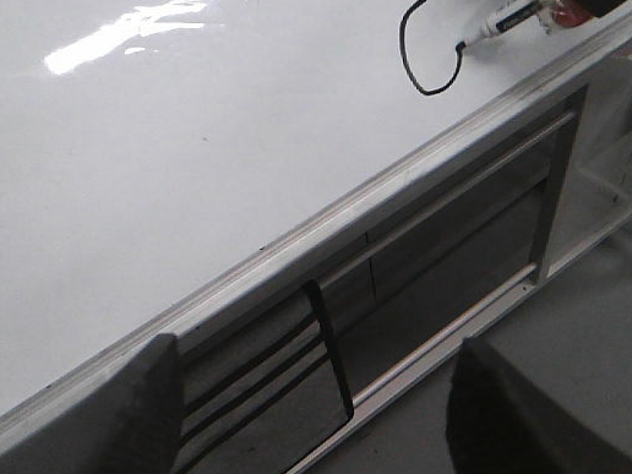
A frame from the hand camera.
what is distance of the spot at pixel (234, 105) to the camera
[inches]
Maybe 13.2 inches.
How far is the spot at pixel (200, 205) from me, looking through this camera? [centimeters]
Roughly 34.0 centimeters.
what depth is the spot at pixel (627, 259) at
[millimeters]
That's 1267 millimeters.
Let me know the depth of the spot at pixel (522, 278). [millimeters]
The camera is 774 millimeters from the spot at pixel (522, 278).
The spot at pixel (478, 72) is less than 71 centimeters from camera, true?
Yes.
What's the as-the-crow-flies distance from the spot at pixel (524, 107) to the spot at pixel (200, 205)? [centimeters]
About 23.2 centimeters.
